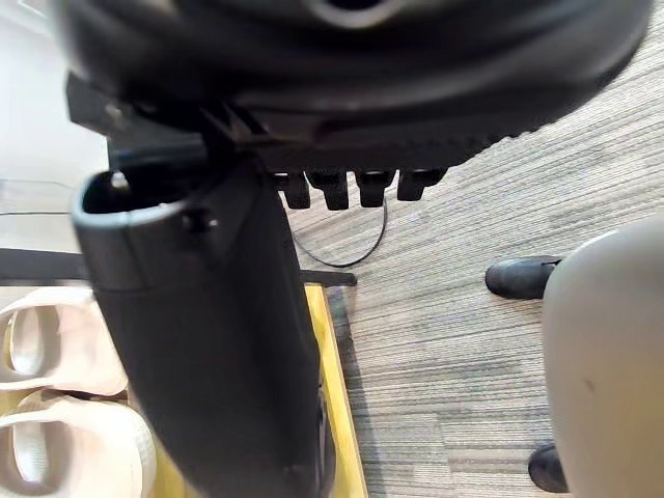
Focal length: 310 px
Q: Find the real distance, not the image one, between the spot at pixel <286, 272> and the spot at pixel <76, 310>. Give it in millimetres. Number only.
A: 301
Q: please estimate depth for the spot at pixel <286, 272>
Give it in millimetres. Number only.
A: 64
Q: Depth to the spot at pixel <620, 315>, please. Give it in millimetres. Number only.
A: 97
Q: Between the spot at pixel <74, 356> and the spot at pixel <504, 359>, how much farther out is the latter (millimetres)? Number only.
A: 258
Q: What depth does the camera see the spot at pixel <613, 273> at (millimetres)? Number only.
A: 100
Q: Which one's nearer, the spot at pixel <76, 310> or the spot at pixel <598, 308>?
A: spot at pixel <598, 308>
Q: how far is it the spot at pixel <598, 308> to the spot at pixel <74, 356>
Give it in millimetres. Number only.
A: 366
Q: Could you tell me how far apart the spot at pixel <613, 273> and the spot at pixel <620, 315> really are (millimetres)? Number only.
A: 13
